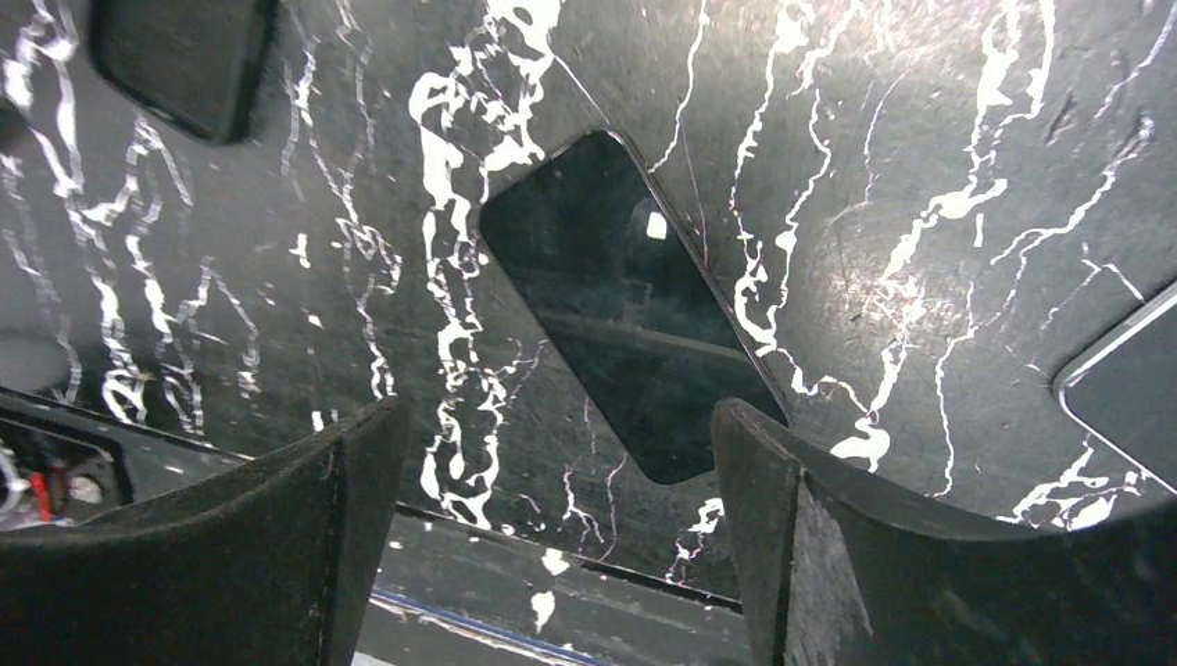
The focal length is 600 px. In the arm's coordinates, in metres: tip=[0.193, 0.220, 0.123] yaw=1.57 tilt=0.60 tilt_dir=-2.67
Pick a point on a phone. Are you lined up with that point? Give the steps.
Phone: pixel (578, 228)
Going straight down, the gripper lands at: (642, 297)
Gap right in the image ≈ -0.026 m
Gap up in the image ≈ 0.027 m
Image right, in the arm's axes = (cos(yaw), sin(yaw)) = (cos(1.57), sin(1.57)) = (0.001, 1.000)
Image up, in the arm's axes = (-sin(yaw), cos(yaw)) = (-1.000, 0.001)
Move = gap right × image right + gap up × image up = -0.026 × (0.001, 1.000) + 0.027 × (-1.000, 0.001) = (-0.027, -0.026) m
New position = tip + move = (0.193, 0.220) + (-0.027, -0.026) = (0.166, 0.194) m
Distance to move = √((-0.027)² + (-0.026)²) = 0.037 m
Lined up (within 0.02 m)? 0.037 ≥ 0.02, so no
